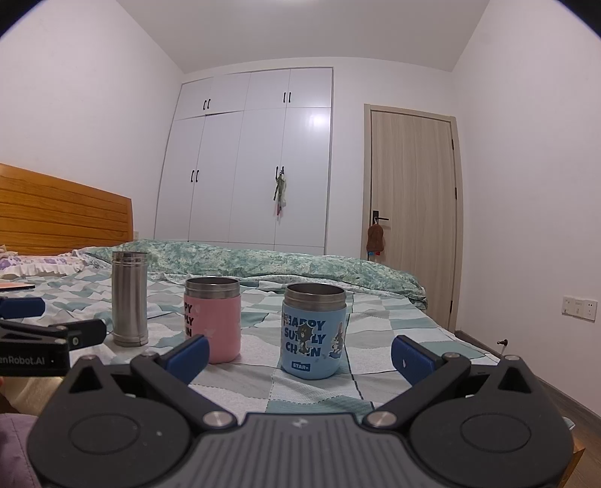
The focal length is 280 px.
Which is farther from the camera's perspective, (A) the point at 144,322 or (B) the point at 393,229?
(B) the point at 393,229

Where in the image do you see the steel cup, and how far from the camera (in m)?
(130, 298), 0.364 m

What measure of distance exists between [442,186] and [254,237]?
1.74 m

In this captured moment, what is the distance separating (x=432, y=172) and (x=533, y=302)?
1.48 metres

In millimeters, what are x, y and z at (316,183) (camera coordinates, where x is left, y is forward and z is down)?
(-122, 2325, -761)

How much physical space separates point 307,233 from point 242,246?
1.937 ft

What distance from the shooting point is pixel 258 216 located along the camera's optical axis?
2.40m

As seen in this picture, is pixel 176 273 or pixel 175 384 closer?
pixel 175 384

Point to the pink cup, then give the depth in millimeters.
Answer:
(212, 319), 339 millimeters

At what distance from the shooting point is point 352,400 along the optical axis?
23.7 centimetres

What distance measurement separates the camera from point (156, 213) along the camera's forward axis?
100.16 inches

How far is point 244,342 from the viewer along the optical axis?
0.43 metres

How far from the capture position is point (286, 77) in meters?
2.32

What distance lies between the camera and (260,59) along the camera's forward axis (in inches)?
92.46

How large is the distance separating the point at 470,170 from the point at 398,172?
2.217 feet

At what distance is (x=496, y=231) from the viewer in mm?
1659

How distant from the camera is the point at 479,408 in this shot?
52mm

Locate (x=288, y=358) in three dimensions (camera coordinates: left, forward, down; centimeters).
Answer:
(1.7, 33.0, 10.6)

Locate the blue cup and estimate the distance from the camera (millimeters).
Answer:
(314,330), 313 millimeters
